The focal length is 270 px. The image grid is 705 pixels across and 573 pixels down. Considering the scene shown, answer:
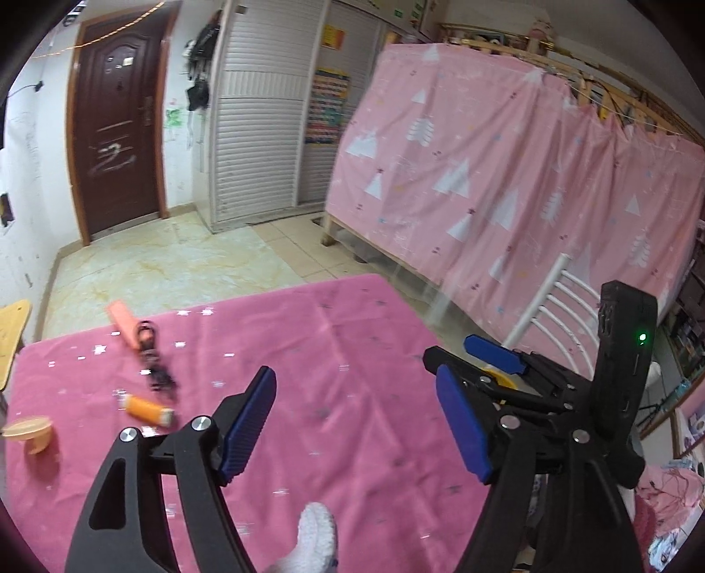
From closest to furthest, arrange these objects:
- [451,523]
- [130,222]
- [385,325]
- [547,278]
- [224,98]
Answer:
[451,523]
[385,325]
[547,278]
[224,98]
[130,222]

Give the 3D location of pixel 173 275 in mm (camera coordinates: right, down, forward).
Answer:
(-1131, -156, 1422)

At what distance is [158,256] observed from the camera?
153.2 cm

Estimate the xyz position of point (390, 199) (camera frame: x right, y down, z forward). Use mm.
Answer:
(205, -569, 1443)

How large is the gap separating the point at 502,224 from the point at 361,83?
1.871 meters

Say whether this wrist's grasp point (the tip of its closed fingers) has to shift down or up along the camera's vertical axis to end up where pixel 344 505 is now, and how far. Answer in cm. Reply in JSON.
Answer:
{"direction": "down", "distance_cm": 12.4}

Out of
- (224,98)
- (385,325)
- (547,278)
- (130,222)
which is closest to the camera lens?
(385,325)

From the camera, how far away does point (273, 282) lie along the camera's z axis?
1.554m

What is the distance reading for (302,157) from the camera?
2.013m

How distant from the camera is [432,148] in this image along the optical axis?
1236 millimetres

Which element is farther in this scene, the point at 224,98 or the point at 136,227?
the point at 136,227

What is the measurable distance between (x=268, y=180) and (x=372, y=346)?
6.615ft

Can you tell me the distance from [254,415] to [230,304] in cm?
25.3

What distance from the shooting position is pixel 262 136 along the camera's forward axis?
5.356 feet

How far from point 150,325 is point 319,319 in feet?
0.640

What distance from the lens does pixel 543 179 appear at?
2.940ft

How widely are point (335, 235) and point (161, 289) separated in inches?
49.35

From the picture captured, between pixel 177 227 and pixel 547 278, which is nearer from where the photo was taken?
pixel 547 278

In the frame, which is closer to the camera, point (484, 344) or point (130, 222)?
point (484, 344)

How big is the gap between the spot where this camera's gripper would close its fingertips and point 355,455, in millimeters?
121

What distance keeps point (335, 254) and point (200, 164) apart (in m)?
1.286

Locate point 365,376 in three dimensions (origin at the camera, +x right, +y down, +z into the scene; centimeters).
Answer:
(1.1, 7.7, 27.0)

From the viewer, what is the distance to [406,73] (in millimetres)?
1152

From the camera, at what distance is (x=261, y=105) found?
145.7cm

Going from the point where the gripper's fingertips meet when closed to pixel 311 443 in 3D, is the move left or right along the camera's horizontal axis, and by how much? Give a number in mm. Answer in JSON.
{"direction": "left", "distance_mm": 36}

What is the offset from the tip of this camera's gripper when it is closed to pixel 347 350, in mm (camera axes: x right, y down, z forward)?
(-7, 20, 162)

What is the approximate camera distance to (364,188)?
1532 mm
